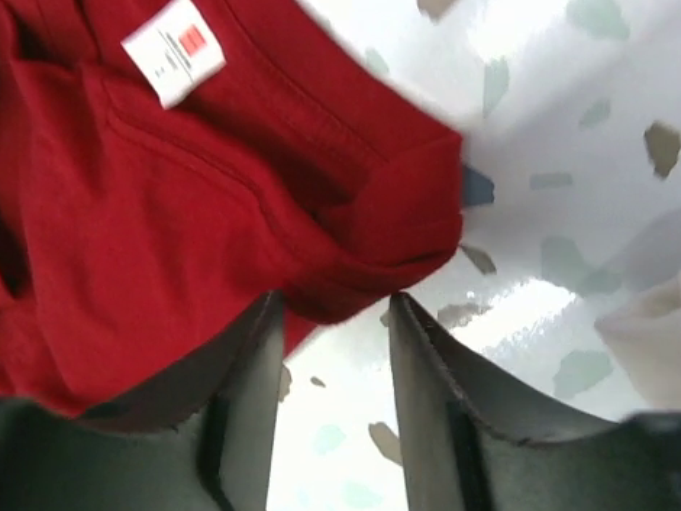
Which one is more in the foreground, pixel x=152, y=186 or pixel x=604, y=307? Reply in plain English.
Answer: Comparing pixel x=152, y=186 with pixel x=604, y=307, the nearer to the camera is pixel x=604, y=307.
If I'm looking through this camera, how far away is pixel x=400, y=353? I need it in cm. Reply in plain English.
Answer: Pixel x=400, y=353 is at a depth of 13.5cm.
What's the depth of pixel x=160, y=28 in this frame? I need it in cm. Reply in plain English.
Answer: From the viewpoint of this photo, pixel x=160, y=28 is 16.9cm away.
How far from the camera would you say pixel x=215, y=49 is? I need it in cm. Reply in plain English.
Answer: Relative to the camera, pixel x=215, y=49 sits at a depth of 16.6cm.
